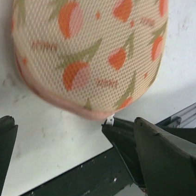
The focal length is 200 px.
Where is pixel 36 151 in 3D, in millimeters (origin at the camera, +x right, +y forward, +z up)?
(-74, 236, -65)

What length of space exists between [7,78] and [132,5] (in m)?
0.135

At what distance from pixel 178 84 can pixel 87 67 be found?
38.7 centimetres

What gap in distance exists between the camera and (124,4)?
182 millimetres

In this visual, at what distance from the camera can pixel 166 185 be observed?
0.095m

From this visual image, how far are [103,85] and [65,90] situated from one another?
0.121ft

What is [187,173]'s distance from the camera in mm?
77

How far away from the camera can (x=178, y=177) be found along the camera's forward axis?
0.084 metres

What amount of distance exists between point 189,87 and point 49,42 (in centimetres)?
50.3

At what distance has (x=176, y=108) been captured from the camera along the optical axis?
21.51 inches

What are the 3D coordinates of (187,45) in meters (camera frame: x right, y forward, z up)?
(0.201, 0.467, 0.119)

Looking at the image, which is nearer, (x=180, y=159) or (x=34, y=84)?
(x=180, y=159)

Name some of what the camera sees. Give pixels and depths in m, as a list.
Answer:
- bag (94,44): 0.172 m

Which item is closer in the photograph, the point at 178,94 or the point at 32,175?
the point at 32,175

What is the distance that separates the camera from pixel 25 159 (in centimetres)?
22.7

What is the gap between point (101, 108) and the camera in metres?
0.188

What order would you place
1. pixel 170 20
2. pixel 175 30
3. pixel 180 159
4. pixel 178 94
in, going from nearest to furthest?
pixel 180 159, pixel 170 20, pixel 175 30, pixel 178 94

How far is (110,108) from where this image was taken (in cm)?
19.4
